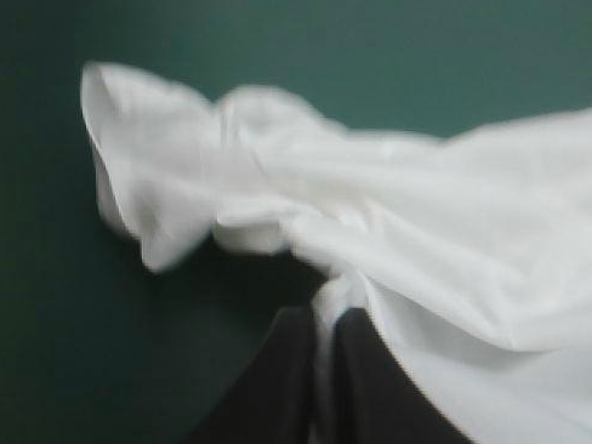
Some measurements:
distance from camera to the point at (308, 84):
16.5 in.
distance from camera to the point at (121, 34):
16.6 in.
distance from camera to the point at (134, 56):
16.3 in.
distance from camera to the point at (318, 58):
17.0 in.
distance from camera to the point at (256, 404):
3.3 in.
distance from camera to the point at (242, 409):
3.2 in.
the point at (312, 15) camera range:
17.6 in.
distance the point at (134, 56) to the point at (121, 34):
0.8 in.
